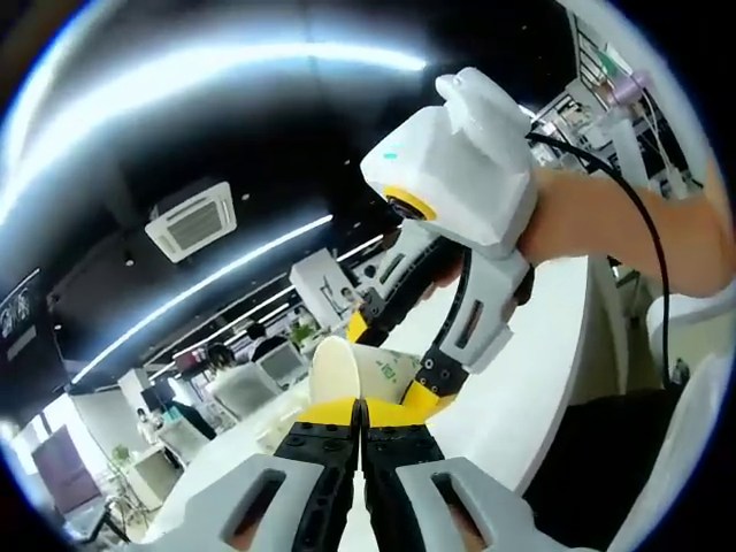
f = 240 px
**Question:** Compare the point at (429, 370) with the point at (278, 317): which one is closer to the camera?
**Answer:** point at (429, 370)

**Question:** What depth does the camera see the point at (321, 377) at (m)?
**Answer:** 0.17

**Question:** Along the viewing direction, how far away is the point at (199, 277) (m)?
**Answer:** 3.50

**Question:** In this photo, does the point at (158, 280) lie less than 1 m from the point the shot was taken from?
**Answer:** No

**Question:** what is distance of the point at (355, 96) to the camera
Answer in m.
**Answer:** 2.15

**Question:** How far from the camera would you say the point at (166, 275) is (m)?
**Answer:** 2.79

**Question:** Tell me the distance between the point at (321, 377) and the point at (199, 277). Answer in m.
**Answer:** 4.38

